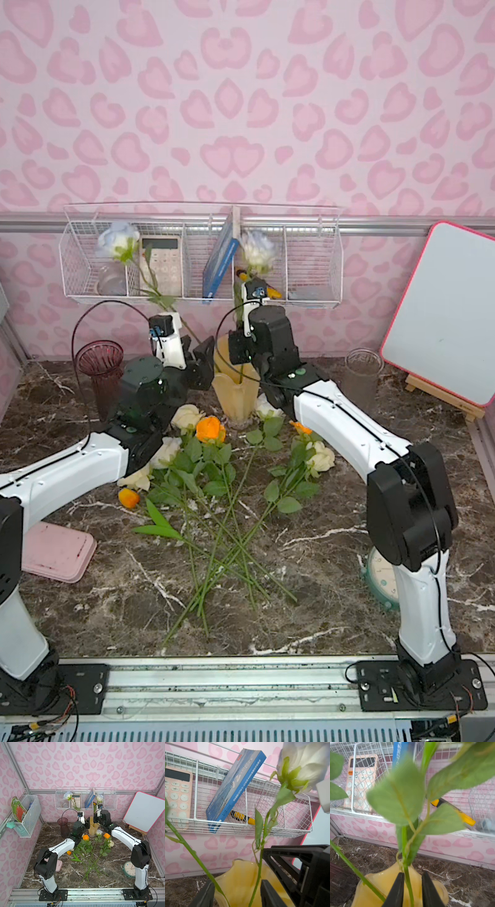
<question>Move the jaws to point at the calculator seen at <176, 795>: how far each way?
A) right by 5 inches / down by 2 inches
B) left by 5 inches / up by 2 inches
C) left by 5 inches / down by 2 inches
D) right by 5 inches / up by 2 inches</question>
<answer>B) left by 5 inches / up by 2 inches</answer>
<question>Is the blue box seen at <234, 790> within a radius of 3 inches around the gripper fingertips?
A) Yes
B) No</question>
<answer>B) No</answer>
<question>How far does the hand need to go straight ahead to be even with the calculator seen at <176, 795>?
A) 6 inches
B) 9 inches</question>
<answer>A) 6 inches</answer>
